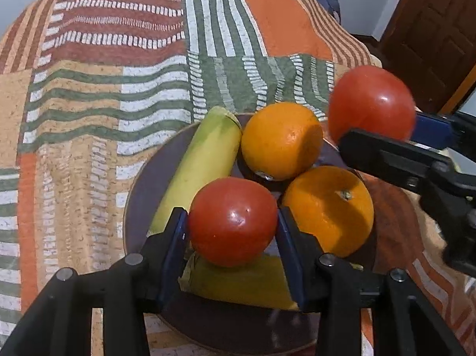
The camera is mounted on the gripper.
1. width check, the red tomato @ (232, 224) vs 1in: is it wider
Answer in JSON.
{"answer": true}
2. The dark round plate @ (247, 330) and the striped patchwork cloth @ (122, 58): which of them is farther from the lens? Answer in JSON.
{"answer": "striped patchwork cloth"}
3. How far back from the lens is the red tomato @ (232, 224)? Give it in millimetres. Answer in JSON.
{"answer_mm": 98}
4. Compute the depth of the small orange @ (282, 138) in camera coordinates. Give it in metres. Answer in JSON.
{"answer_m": 0.164}
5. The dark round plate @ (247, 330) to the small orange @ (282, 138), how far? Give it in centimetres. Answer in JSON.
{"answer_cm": 13.3}
